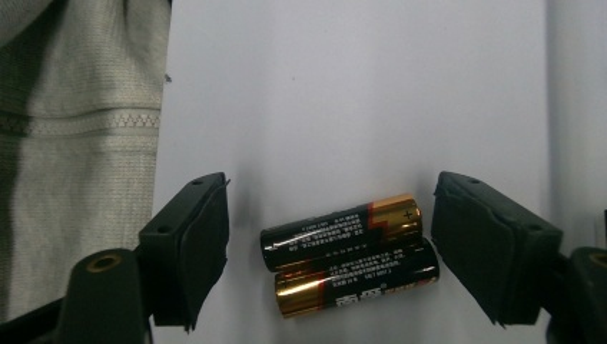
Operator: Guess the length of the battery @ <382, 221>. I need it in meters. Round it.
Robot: 0.05
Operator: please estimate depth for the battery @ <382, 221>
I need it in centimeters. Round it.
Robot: 9
